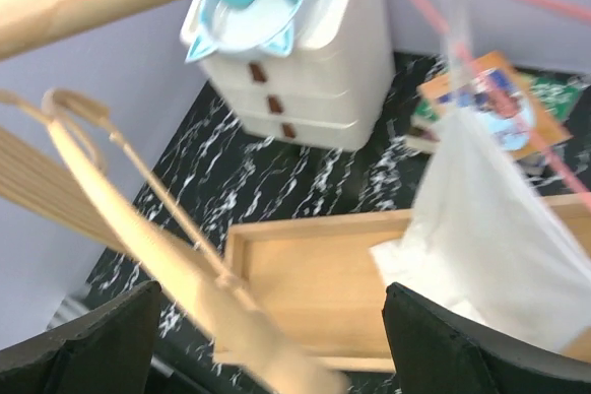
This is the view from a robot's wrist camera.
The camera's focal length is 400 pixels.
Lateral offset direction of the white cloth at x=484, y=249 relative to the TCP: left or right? right
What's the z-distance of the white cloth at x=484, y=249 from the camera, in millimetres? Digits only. 462
